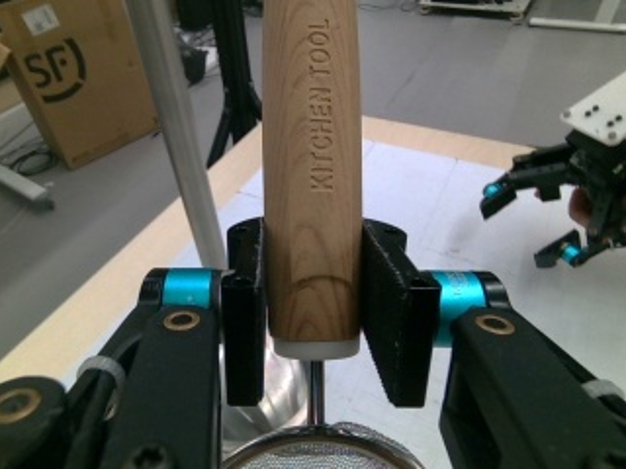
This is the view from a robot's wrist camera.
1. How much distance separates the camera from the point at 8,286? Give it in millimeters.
1305 millimeters
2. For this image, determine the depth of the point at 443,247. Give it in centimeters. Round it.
51 centimeters
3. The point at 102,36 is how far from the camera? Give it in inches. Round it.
64 inches
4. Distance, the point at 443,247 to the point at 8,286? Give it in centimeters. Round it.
141 centimeters
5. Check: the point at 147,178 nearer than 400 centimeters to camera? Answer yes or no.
Yes
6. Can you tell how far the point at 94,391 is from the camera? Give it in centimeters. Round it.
6 centimeters
